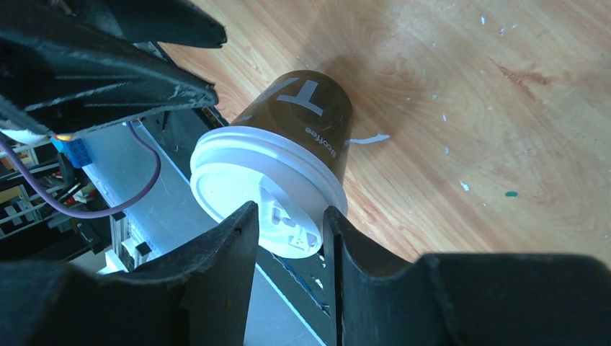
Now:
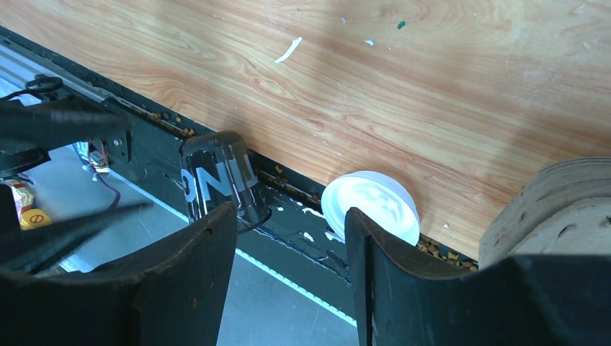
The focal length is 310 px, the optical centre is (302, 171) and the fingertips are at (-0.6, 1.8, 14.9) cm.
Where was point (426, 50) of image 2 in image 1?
[525, 230]
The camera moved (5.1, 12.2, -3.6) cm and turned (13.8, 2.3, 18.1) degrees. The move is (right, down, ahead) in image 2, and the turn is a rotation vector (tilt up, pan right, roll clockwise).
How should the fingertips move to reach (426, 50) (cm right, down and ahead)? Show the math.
In image 1: (525, 230)
Lens distortion: small
Corrected for the turn = (525, 230) rotated by (-13.8, -2.3, -18.1) degrees = (536, 234)
Shift in y = 234 − 50 = 184 px
Pixels from centre = 234 − 171 = 63 px
Depth = (focal length × move down − pixels from centre × move ahead) / shift = (310 × 12.2 − 63 × (-3.6)) / 184 = (3782 − (-226.8)) / 184 = 4008.8 / 184 = 21.8 cm
Right of the camera = (x − centre x) × depth / focal length = (426 − 302) × 21.8 / 310 = 8.7 cm
Down from the camera = (y − centre y) × depth / focal length = (50 − 171) × 21.8 / 310 = -8.5 cm
Offset = (right, down, depth) − fingertips = (8.7, -8.5, 21.8) − (-0.6, 1.8, 14.9) = (9.3, -10.3, 6.9) cm
Would the fingertips close on that exact spot? no
